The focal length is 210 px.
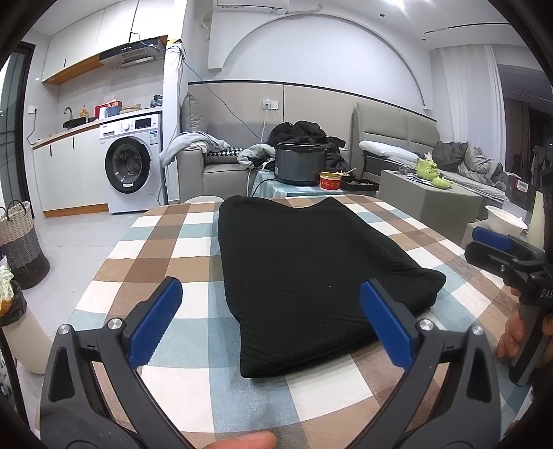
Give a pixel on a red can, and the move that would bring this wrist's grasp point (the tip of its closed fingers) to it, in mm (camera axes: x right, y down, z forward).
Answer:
[329,180], offset (342, -253, 1070)

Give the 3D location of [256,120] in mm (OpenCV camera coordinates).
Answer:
(-184, -1220, 2476)

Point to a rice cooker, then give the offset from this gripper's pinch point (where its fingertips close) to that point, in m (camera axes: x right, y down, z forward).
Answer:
[300, 162], offset (0.177, -0.375, 1.135)

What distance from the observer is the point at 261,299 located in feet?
0.794

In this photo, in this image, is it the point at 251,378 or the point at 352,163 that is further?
the point at 352,163

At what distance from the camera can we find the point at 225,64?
2.184 m

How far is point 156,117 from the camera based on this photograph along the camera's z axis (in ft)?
5.554

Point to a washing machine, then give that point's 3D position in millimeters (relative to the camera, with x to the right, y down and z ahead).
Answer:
[132,162], at (-1384, -561, 1770)

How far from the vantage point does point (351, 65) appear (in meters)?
2.373

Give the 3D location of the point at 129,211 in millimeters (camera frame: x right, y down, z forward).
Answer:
(-1471, -75, 1881)

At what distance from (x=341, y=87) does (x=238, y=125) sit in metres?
1.584

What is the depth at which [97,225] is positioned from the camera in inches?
64.16

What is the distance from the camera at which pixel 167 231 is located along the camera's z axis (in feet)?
1.439

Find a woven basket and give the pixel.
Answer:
(21, 246)

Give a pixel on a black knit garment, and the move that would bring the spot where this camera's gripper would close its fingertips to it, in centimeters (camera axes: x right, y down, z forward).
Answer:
[311, 263], offset (6.2, 3.4, 19.0)

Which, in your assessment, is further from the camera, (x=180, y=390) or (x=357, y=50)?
(x=357, y=50)

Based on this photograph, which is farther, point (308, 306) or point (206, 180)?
point (206, 180)

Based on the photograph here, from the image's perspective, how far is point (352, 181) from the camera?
1.271 m

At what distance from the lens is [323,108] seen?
2.589 meters

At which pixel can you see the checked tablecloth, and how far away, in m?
(165,248), 0.375 m

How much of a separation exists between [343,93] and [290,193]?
2.331m

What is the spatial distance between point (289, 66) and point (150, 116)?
187.4 cm

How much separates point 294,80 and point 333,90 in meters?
0.565
